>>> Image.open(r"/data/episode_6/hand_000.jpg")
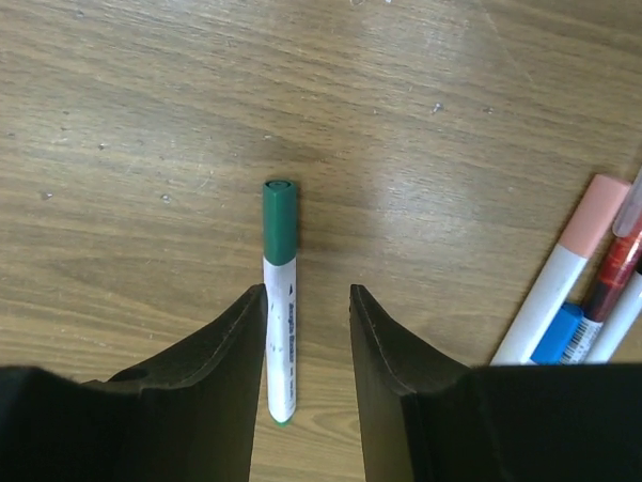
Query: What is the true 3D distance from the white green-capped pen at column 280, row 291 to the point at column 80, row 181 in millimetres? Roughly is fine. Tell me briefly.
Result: I get 86 millimeters.
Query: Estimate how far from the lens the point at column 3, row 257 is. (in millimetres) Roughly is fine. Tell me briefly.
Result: Depth: 170 millimeters.
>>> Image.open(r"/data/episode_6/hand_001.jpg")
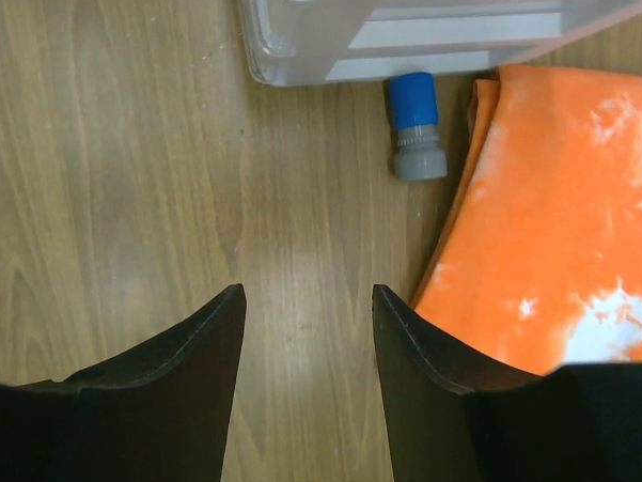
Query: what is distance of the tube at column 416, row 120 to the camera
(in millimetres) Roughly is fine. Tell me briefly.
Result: The tube at column 416, row 120 sits about 252 millimeters away.
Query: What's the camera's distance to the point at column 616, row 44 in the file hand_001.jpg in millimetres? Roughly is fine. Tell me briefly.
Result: I'd say 293 millimeters.
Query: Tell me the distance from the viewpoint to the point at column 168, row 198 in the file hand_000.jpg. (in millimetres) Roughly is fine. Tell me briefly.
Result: Somewhere near 159 millimeters.
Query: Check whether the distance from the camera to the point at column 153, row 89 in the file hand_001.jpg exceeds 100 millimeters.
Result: Yes
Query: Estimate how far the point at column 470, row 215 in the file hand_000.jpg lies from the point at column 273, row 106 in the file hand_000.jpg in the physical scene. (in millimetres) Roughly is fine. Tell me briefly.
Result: 85 millimeters or so.
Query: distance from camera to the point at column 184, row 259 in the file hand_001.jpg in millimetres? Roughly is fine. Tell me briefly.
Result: Approximately 271 millimeters.
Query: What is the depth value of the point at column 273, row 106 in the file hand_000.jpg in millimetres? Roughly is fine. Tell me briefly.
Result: I'd estimate 144 millimeters.
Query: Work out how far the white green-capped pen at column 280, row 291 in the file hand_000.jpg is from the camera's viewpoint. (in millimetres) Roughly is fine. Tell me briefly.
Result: About 167 millimeters.
